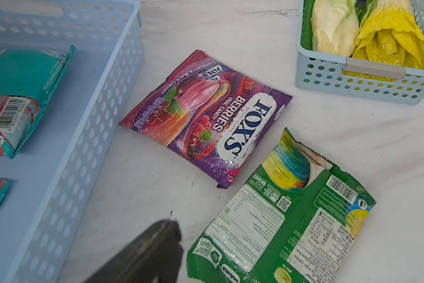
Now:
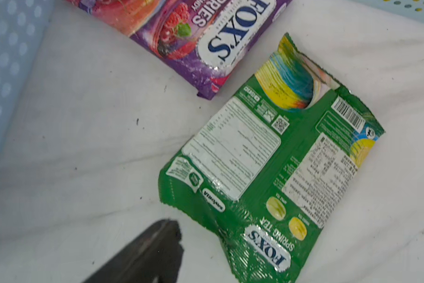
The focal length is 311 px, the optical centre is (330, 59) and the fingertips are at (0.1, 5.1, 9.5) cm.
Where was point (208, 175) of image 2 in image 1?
[226, 252]
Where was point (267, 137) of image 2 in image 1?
[273, 215]
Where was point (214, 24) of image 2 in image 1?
[228, 128]
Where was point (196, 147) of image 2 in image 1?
[216, 228]
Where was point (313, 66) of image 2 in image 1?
[309, 152]
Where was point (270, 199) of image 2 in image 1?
[278, 269]
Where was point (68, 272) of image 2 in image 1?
out of view
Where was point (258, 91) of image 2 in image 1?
[264, 177]
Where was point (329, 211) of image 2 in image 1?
[330, 279]
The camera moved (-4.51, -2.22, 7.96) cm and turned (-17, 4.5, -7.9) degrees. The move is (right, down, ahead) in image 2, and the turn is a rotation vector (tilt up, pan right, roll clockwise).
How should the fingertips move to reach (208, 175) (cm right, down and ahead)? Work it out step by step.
Same point in image 1: (226, 252)
Lens distortion: small, but non-square pixels can throw off triangulation
Depth by eye ~ 24.0 cm
Right of the camera ~ -9.3 cm
Down from the camera ~ 8.3 cm
From the fingertips = (right, down, depth) - fingertips = (-9.3, 8.3, 24.0) - (0.1, 5.1, 9.5) = (-9.4, 3.2, 14.5) cm
Between the fingers? no
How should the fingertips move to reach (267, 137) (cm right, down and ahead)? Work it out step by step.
Same point in image 1: (273, 215)
Lens distortion: small, but non-square pixels can throw off triangulation
Depth by eye ~ 27.0 cm
Right of the camera ~ -5.4 cm
Down from the camera ~ 6.3 cm
From the fingertips = (right, down, depth) - fingertips = (-5.4, 6.3, 27.0) - (0.1, 5.1, 9.5) = (-5.5, 1.2, 17.5) cm
Between the fingers? no
